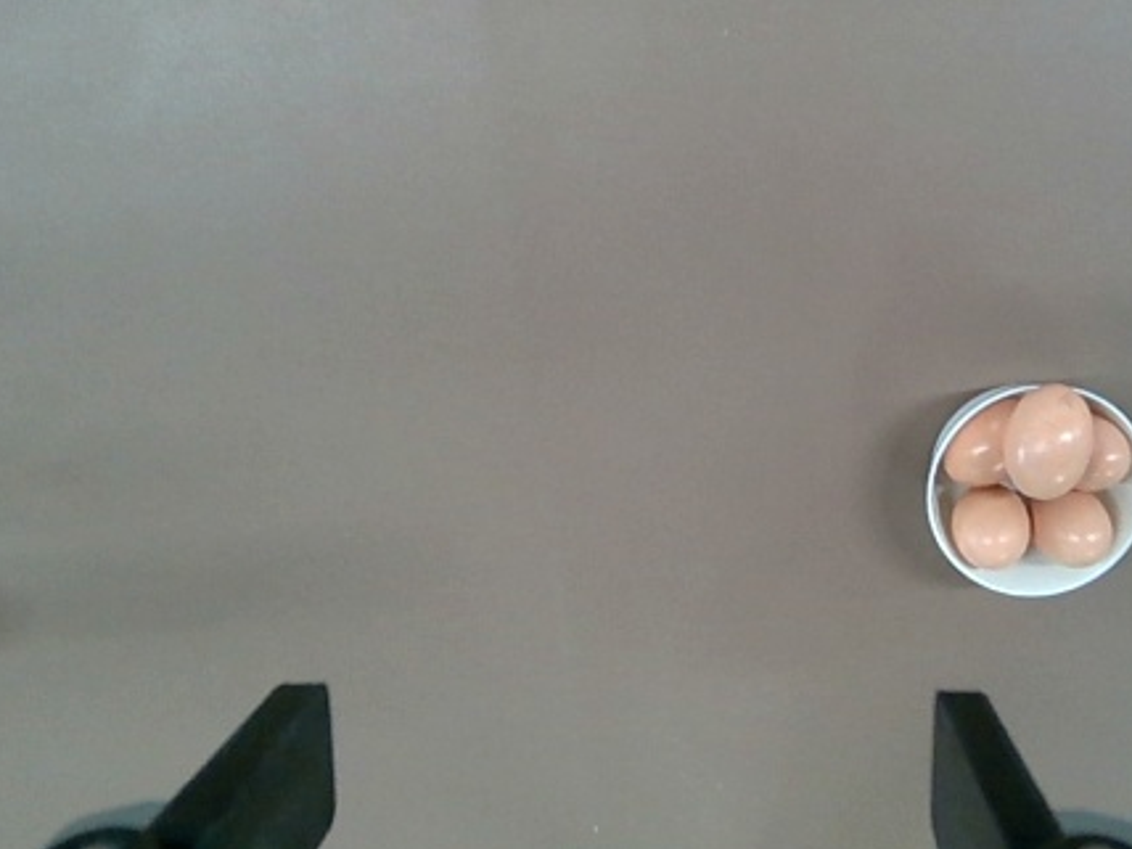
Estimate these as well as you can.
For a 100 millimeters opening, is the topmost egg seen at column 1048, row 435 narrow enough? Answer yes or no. Yes
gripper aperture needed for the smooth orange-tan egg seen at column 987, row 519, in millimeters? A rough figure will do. 42 millimeters
